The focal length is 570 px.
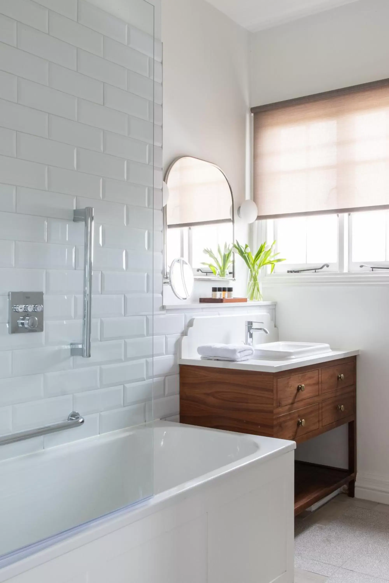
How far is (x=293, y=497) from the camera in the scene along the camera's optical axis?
2.34 meters

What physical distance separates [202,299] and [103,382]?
1526 mm

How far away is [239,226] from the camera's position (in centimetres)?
369

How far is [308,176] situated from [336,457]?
1747 mm

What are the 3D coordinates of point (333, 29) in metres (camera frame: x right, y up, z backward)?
(0.86, 1.62, -3.52)

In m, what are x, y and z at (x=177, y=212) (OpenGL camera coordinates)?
(-0.09, 0.43, -3.08)

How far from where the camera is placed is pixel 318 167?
355 cm

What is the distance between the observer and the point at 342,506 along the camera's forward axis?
10.4ft

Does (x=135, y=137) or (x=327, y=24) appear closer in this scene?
(x=135, y=137)

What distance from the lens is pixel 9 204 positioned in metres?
1.53

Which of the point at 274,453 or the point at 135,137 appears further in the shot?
the point at 274,453

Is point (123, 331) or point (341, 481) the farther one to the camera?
point (341, 481)

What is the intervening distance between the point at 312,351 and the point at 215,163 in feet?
4.22

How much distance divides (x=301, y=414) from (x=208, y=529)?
1.09 metres

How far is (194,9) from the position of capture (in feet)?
10.9

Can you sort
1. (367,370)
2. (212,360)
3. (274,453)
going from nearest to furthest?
(274,453)
(212,360)
(367,370)

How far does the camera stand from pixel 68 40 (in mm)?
1645

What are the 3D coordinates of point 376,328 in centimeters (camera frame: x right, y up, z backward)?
(106, -21, -331)

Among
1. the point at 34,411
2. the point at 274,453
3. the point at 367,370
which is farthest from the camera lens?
the point at 367,370

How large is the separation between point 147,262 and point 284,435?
123 cm

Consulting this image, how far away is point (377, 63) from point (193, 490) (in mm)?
2757

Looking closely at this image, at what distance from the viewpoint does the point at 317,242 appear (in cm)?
363

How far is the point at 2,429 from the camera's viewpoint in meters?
1.51
